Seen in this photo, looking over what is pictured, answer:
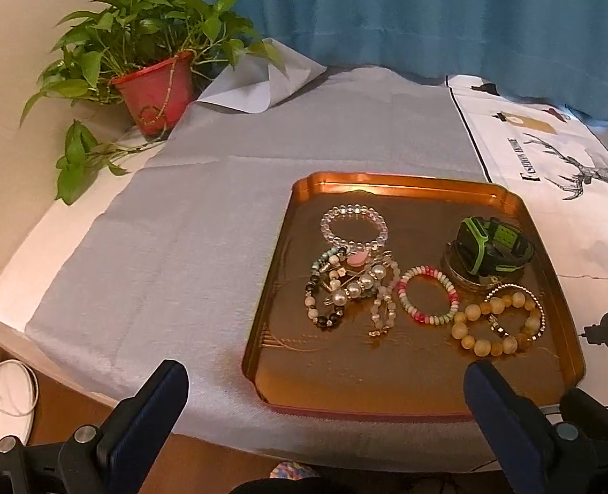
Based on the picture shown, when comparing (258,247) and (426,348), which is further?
(258,247)

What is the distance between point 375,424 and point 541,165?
0.42 meters

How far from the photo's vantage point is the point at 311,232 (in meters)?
0.32

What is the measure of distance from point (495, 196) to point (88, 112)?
676 mm

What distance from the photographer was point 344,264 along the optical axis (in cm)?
27.7

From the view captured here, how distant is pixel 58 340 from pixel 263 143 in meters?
0.37

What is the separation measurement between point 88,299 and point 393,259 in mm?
312

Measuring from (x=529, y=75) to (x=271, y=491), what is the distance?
2.529 feet

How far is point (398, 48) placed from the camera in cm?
58.0

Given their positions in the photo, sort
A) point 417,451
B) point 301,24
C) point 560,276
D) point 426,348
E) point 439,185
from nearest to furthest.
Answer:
1. point 417,451
2. point 426,348
3. point 560,276
4. point 439,185
5. point 301,24

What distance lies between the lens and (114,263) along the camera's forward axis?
0.33 m

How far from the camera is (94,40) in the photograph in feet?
1.19

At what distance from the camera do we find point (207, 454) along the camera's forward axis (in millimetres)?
611

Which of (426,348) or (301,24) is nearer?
(426,348)

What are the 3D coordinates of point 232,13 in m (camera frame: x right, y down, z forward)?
(-0.137, -0.424, 0.479)

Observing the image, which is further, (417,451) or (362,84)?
(362,84)

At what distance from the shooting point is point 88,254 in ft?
1.13

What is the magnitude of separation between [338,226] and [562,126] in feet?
1.80

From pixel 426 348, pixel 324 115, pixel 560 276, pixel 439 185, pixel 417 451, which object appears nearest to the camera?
pixel 417 451

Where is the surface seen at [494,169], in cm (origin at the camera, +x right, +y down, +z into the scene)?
(24.5, -10.4, 37.0)

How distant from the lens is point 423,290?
255mm

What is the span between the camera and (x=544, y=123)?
1.562 feet

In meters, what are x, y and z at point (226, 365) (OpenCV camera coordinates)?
(-0.058, 0.087, 0.228)
